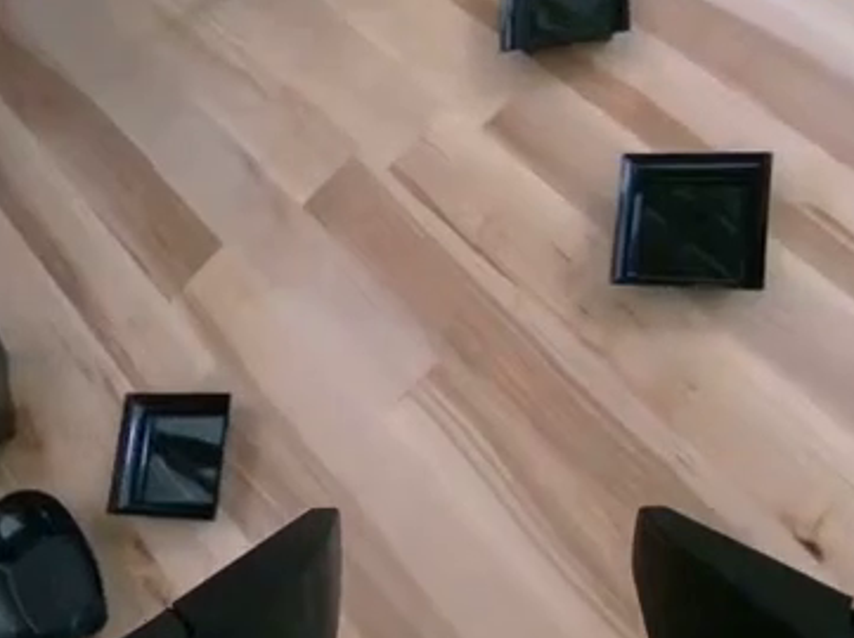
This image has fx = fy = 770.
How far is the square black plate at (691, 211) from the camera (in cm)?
31.5
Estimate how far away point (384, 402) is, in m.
0.366
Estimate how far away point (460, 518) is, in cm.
34.2
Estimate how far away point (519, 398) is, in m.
0.347
